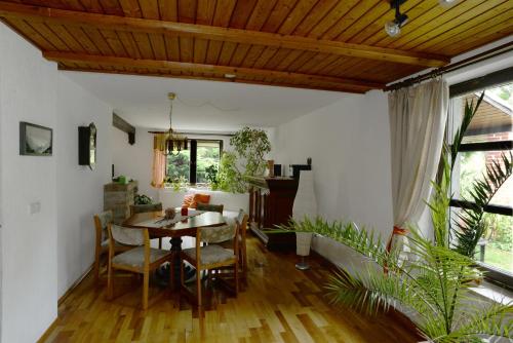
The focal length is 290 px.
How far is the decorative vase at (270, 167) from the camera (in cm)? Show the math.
Endpoints: (270, 159), (270, 176)
True size ≈ 35.0 cm
Size in pixels = 176 − 159 = 17 px
Depth = focal length × true size / size in pixels = 290 × 35.0 / 17 = 597.1 cm
